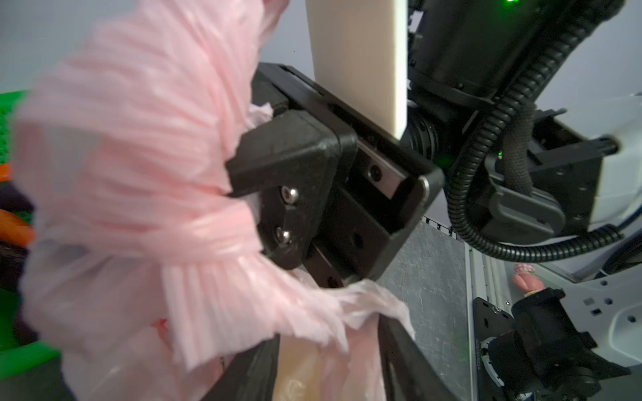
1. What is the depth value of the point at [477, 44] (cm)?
10.5 cm
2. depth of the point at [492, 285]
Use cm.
44.4 cm
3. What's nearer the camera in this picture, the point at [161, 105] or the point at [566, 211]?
The point at [161, 105]
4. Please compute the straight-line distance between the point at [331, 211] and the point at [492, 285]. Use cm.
50.5 cm
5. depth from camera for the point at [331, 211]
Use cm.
9.2 cm
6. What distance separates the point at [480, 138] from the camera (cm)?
11.2 cm
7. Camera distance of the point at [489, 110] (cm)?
11.6 cm
